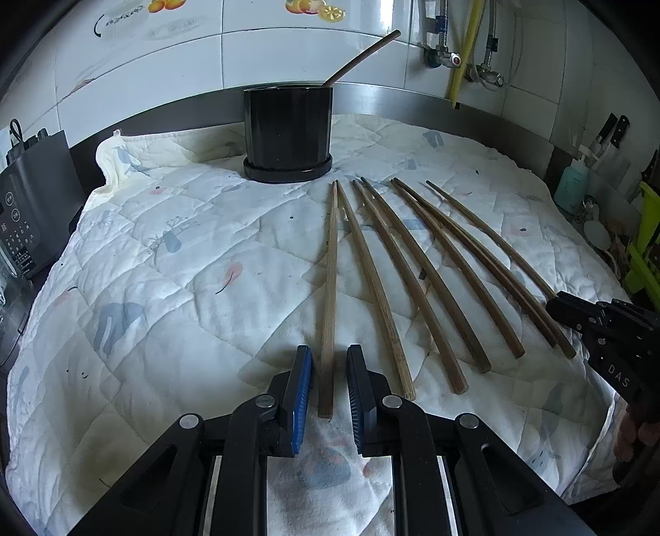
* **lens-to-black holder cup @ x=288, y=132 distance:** 22.6 centimeters
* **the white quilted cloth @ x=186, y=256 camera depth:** 17.2 centimeters
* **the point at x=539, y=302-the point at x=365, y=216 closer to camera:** the point at x=539, y=302
